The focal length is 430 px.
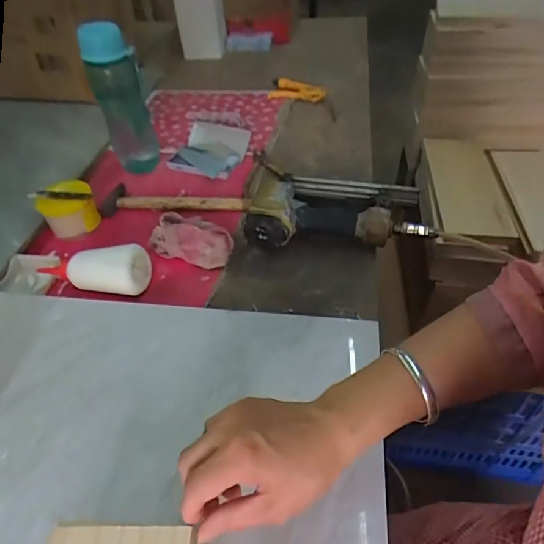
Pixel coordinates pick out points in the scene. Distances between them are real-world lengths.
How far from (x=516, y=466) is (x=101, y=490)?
95.3 cm

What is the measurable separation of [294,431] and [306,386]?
16.5 cm

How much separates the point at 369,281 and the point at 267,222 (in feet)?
0.516

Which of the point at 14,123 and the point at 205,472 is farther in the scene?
the point at 14,123

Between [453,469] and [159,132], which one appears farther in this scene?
[453,469]

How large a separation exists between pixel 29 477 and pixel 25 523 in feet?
0.128

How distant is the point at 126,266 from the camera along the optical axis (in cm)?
54.2

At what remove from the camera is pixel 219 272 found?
57.8cm

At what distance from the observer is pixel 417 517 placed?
42.2cm

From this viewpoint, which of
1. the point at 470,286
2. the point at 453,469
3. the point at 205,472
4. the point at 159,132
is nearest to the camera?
the point at 205,472

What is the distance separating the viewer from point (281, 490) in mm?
281

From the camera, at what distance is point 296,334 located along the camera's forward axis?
486 millimetres

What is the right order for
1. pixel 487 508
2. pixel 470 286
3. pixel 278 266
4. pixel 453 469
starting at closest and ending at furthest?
pixel 487 508 < pixel 278 266 < pixel 470 286 < pixel 453 469

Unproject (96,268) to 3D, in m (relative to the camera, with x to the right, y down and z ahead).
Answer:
(-0.223, -0.004, 0.543)

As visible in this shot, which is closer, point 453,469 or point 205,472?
point 205,472

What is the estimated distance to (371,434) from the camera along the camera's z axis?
30.8 centimetres

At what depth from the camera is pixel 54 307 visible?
535 millimetres

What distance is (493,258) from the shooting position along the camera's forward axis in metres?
0.629

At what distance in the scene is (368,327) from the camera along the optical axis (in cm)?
48.7

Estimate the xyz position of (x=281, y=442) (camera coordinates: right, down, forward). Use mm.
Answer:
(6, 115, 286)

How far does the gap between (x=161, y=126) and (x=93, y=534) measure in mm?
800

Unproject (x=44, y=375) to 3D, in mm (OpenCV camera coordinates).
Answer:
(-244, 111, 458)

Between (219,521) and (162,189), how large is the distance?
1.943ft
